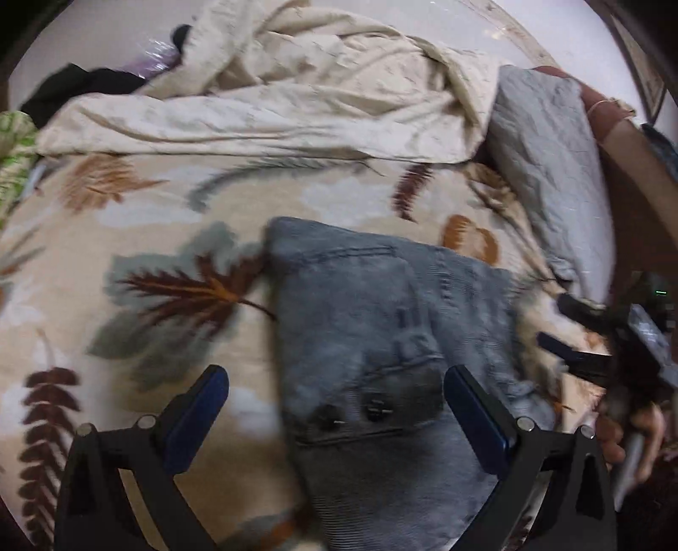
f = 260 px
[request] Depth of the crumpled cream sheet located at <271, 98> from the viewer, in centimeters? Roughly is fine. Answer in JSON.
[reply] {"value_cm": 31}
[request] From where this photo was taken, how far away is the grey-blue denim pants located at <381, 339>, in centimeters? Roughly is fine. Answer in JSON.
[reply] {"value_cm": 13}
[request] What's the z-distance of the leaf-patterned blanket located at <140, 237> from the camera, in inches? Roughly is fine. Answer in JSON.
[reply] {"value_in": 7}
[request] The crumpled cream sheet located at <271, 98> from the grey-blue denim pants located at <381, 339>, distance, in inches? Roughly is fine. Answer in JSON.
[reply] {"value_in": 15}
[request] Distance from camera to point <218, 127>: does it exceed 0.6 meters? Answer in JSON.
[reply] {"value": false}
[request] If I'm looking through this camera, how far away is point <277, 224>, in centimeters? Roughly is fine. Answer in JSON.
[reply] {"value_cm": 20}
